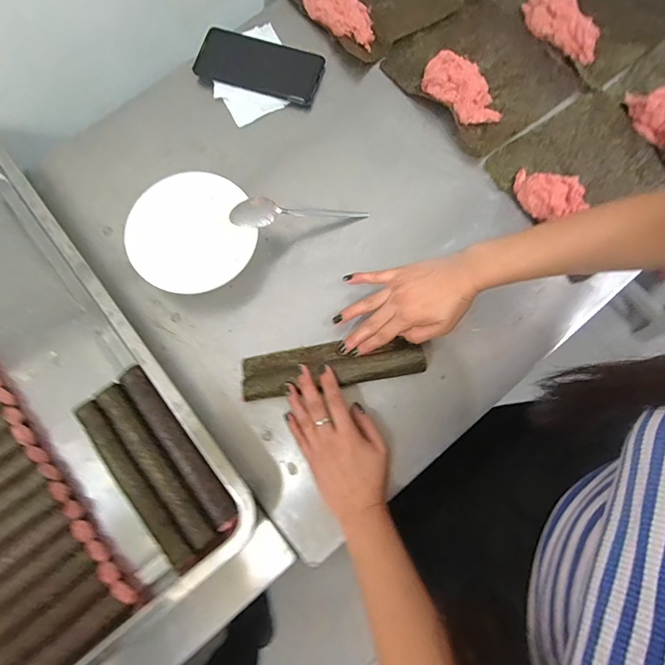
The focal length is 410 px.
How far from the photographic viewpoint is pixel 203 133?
1.808ft

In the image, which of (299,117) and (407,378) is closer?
(407,378)

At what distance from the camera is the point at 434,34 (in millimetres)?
562

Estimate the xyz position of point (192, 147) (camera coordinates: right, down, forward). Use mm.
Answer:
(-186, -245, 548)

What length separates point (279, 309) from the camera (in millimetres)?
497

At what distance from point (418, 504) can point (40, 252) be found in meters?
0.597

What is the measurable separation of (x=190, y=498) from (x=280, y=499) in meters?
0.093

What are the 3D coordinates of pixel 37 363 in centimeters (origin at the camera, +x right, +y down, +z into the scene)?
(-34.3, 3.6, 48.3)

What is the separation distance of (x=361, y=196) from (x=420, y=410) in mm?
276

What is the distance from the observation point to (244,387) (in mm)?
450

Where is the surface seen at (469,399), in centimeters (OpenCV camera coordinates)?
(15.6, 7.6, 47.2)

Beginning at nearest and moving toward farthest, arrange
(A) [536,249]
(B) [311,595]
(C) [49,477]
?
(A) [536,249]
(C) [49,477]
(B) [311,595]

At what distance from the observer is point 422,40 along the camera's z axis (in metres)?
0.562

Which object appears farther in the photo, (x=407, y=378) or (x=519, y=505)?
(x=519, y=505)

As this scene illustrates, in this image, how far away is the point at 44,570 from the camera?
1.353 feet

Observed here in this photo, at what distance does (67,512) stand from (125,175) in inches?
15.60

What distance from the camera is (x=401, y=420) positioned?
462 mm

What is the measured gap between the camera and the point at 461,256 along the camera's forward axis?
434 millimetres

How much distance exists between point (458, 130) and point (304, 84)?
216 mm

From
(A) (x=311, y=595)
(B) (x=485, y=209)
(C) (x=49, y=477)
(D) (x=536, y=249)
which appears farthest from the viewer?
(A) (x=311, y=595)

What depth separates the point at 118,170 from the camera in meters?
0.522

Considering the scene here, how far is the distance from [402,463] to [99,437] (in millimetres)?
326
